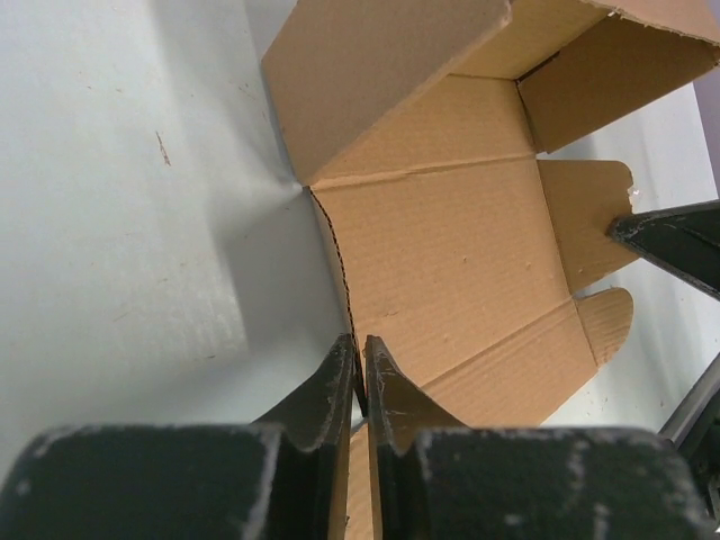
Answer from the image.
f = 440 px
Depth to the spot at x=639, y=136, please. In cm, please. Maybe 37.2 centimetres.
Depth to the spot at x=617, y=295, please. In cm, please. Maybe 28.1 centimetres.
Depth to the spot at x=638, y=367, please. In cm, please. Maybe 31.5 centimetres.
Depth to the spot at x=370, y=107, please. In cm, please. Maybe 12.1 centimetres.
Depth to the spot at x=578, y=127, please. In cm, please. Maybe 24.3 centimetres.
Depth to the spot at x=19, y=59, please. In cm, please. Maybe 10.9 centimetres.
